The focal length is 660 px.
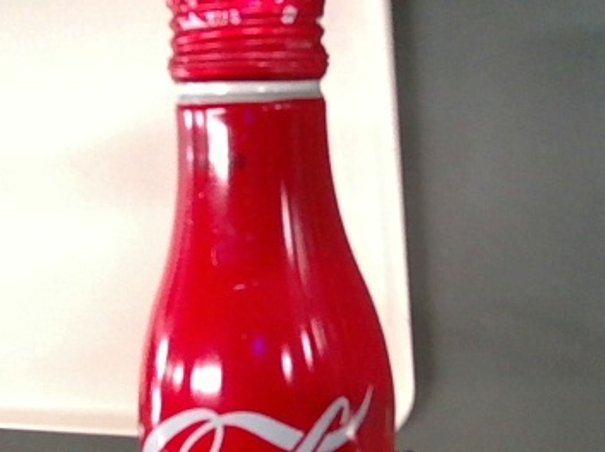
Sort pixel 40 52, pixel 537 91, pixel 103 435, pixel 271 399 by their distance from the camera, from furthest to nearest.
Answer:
pixel 103 435
pixel 40 52
pixel 537 91
pixel 271 399

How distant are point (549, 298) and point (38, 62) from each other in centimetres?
24.3

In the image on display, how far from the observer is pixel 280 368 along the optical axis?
4.26 inches

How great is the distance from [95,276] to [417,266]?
0.15 meters

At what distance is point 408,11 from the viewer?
256mm

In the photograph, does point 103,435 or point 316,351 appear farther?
point 103,435

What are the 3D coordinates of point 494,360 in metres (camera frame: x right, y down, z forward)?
(0.084, 0.059, 0.284)

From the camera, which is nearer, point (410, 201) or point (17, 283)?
point (410, 201)

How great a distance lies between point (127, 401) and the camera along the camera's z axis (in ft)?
1.09

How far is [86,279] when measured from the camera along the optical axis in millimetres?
320

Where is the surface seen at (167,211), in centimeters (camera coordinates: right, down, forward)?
(-6.1, -0.6, 29.9)

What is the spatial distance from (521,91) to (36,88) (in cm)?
20.7

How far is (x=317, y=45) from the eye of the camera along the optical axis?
0.12 m

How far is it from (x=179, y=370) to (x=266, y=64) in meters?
0.05

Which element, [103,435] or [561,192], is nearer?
[561,192]

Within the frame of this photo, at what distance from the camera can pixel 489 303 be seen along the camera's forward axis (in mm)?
279

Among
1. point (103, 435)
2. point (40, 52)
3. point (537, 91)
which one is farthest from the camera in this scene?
point (103, 435)

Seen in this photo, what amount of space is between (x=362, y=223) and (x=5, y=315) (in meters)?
0.19

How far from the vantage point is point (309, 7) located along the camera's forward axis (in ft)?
0.37

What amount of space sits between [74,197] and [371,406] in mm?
230

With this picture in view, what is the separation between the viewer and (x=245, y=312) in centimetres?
10.9

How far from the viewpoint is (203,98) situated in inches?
4.35

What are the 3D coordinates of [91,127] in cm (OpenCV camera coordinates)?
(-9.4, -4.4, 29.7)
